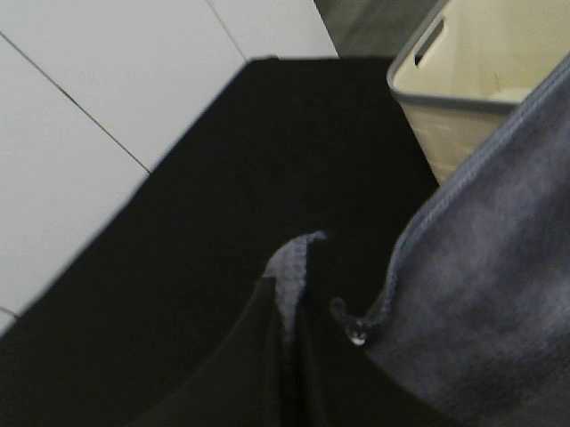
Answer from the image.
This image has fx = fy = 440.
greater camera distance (the spot at pixel (193, 132), the spot at pixel (337, 175)): The spot at pixel (193, 132)
excess range of the spot at pixel (378, 243) relative to the spot at pixel (461, 145): 105 mm
straight-line distance the spot at pixel (378, 243) to the spot at pixel (337, 175): 159 mm
Distance (the spot at pixel (154, 86), the spot at pixel (161, 244)): 339 mm
real distance the spot at pixel (236, 376) to the spot at pixel (461, 145): 500 mm
the spot at pixel (236, 376) z distance from camera: 72 mm
